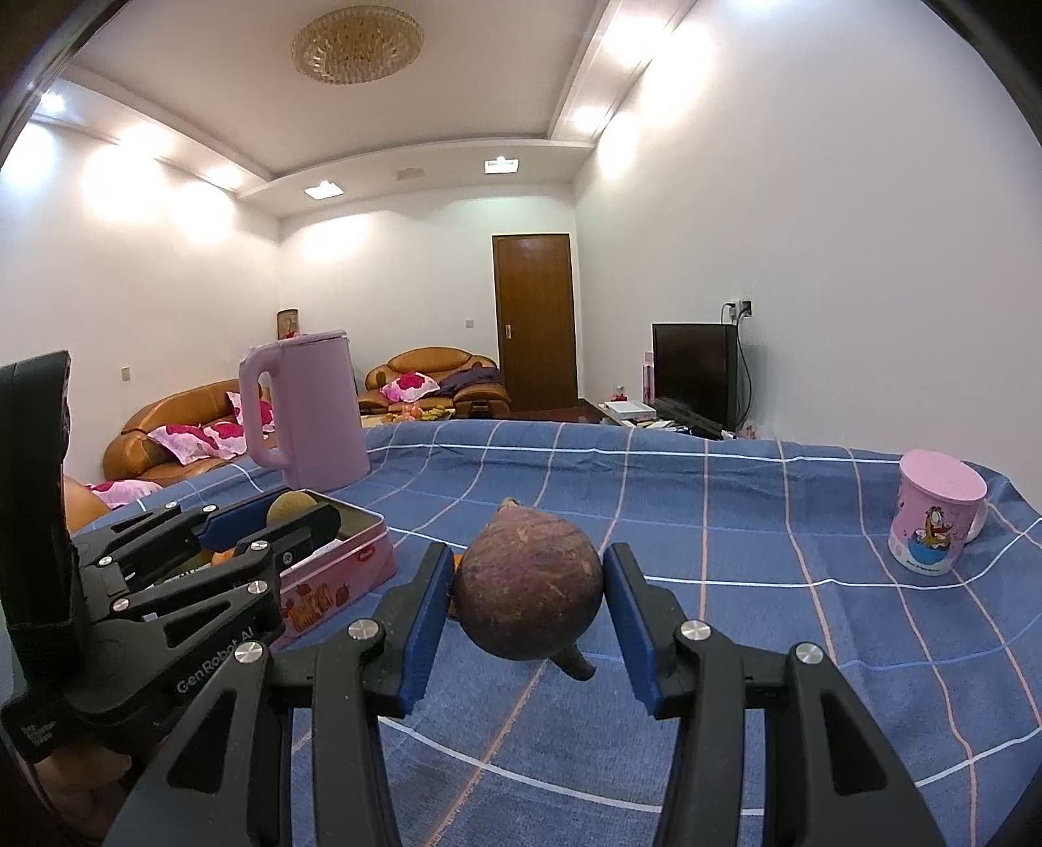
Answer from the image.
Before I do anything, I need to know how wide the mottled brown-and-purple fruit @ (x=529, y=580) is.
0.041 metres
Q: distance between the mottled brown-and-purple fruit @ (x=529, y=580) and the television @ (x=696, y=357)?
1.855 metres
